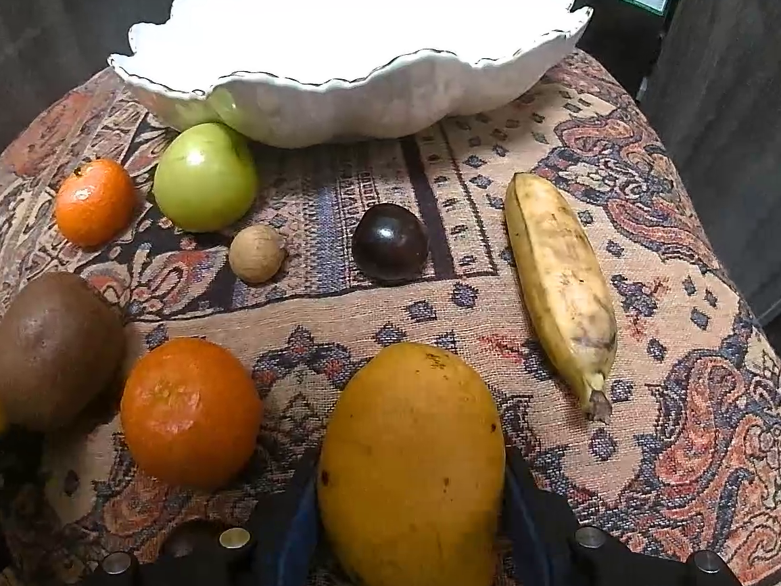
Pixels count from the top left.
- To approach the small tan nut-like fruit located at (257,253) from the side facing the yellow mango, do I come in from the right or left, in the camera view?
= right
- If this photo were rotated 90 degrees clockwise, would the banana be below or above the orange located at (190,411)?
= below
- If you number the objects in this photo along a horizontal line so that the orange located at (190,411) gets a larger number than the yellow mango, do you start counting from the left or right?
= right
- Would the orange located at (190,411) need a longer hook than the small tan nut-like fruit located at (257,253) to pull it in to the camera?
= no
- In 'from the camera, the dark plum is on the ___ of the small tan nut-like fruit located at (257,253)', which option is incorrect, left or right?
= left
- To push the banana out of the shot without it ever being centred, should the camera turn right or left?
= left
